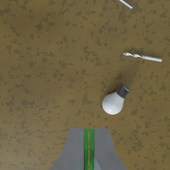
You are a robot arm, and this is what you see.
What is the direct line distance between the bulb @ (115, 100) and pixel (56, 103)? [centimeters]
About 10.6 centimeters, straight-line.
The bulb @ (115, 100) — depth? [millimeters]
Estimated at 348 millimeters.
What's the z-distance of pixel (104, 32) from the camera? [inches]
13.1 inches.
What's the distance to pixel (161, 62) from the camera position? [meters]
Somewhere near 0.351 meters.
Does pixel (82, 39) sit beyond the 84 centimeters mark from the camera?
No.
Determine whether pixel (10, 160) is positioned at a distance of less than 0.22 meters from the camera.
No.
